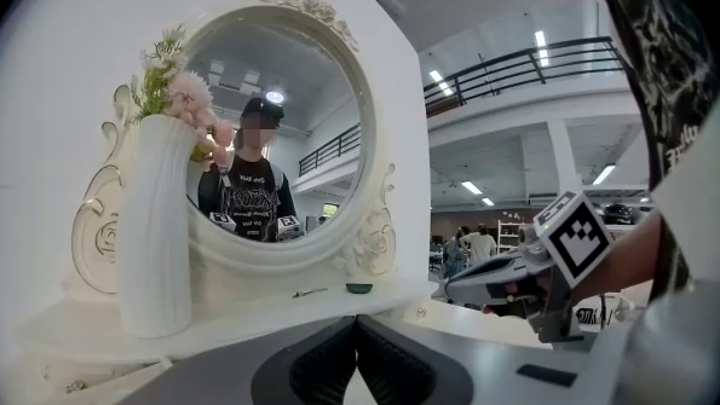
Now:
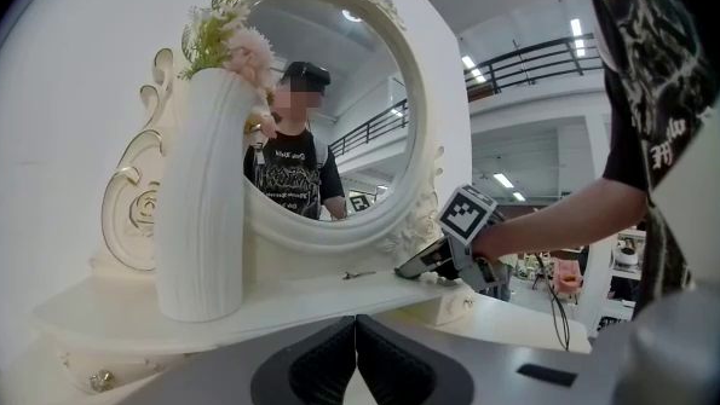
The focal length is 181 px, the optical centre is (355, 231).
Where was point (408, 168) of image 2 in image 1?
[358, 187]
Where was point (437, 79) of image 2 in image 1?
[391, 97]
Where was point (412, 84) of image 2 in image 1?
[363, 103]
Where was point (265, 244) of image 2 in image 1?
[215, 268]
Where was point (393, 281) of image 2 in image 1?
[346, 295]
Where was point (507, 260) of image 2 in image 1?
moved
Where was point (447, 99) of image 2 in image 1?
[401, 116]
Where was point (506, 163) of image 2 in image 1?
[473, 171]
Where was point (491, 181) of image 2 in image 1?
[460, 189]
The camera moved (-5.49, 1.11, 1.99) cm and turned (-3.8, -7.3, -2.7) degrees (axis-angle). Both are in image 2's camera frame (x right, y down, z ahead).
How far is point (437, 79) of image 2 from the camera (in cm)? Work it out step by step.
Match in image 1: (391, 97)
Lens distortion: too large to triangulate
Estimated depth: about 43.9 cm
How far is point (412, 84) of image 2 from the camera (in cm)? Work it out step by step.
Match in image 1: (363, 103)
Lens distortion: too large to triangulate
Estimated depth: about 39.7 cm
